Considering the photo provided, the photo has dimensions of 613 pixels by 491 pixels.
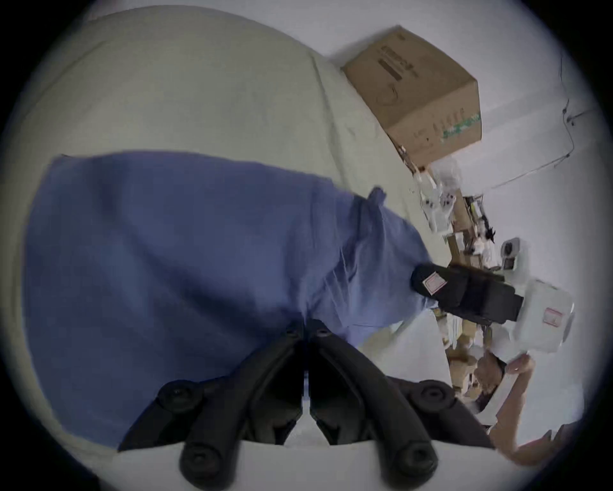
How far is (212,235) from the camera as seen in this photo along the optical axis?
97 mm

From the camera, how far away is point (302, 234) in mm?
131

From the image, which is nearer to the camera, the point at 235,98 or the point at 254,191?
the point at 254,191

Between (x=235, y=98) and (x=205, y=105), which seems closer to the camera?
(x=205, y=105)

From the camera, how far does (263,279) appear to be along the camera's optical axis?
110 mm

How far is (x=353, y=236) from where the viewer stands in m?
0.16

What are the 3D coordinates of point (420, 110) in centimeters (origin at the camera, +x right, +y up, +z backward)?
(44.6, 53.3, -48.7)

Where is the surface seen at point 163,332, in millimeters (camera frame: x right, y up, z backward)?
(-78, -47, -71)

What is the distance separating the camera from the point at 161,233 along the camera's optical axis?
0.258 ft

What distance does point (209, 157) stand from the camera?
4.53 inches

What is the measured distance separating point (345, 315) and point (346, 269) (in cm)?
3.8

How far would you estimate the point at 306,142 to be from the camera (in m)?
0.20

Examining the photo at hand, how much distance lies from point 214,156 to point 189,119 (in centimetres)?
5.1

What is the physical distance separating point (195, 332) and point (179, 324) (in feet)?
0.03

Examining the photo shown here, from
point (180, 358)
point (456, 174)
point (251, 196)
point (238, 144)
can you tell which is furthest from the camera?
point (456, 174)

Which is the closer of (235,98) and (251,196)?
(251,196)

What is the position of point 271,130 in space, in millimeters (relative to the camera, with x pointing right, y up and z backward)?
(-39, 126, -170)

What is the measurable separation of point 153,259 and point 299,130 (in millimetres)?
215

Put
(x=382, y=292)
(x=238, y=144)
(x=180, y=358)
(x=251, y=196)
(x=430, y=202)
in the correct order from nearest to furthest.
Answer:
(x=180, y=358), (x=251, y=196), (x=238, y=144), (x=382, y=292), (x=430, y=202)

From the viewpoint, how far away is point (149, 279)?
0.07m

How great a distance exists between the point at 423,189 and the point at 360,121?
0.45 meters

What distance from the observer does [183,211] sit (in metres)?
0.09

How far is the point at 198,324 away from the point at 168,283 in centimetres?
2.8
